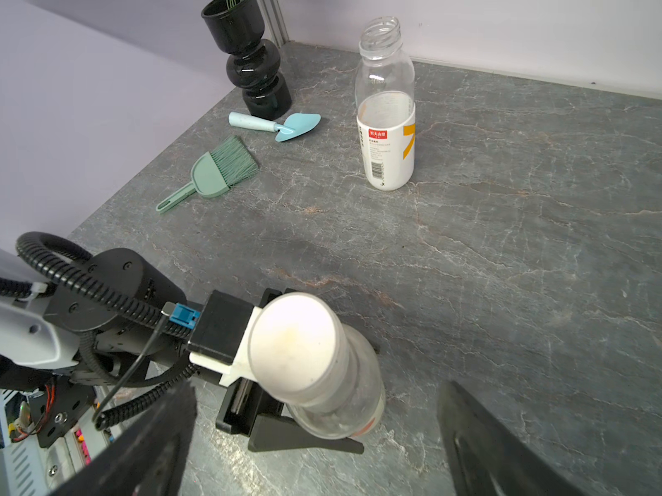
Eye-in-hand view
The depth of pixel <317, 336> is 11.6cm.
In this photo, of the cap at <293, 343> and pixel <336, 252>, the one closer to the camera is the cap at <293, 343>.
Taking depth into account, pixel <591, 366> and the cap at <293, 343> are 28.7cm apart.
